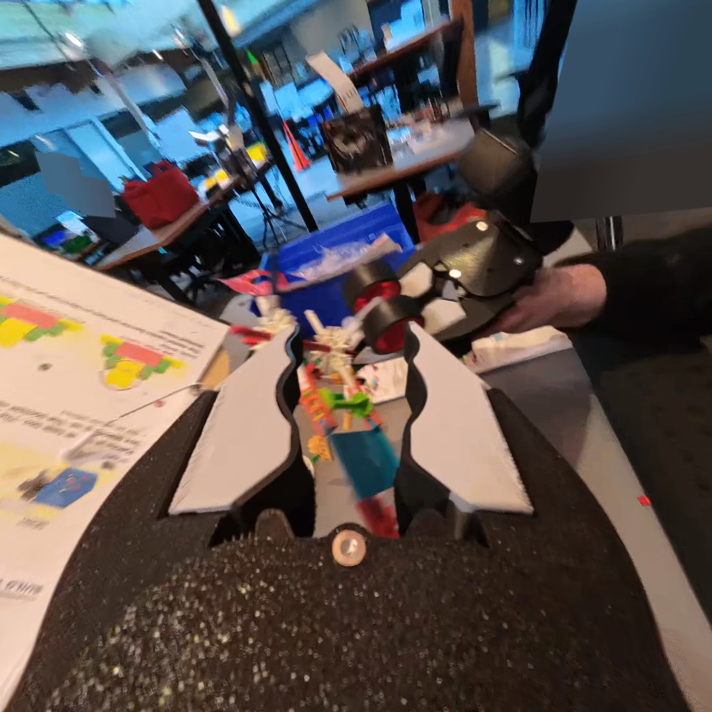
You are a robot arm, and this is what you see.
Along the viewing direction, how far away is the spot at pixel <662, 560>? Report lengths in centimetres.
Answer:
The depth is 21.5 centimetres.
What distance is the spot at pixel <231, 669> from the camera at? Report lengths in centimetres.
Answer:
The spot at pixel <231, 669> sits about 3.9 centimetres away.
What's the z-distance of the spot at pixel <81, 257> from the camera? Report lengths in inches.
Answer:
Roughly 137.8 inches from the viewpoint.
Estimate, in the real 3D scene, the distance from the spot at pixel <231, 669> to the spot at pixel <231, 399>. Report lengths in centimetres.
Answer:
Around 6.0 centimetres, point to point.
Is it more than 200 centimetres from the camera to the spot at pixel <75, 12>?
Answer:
yes
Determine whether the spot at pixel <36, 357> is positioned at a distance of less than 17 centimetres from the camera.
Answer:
no
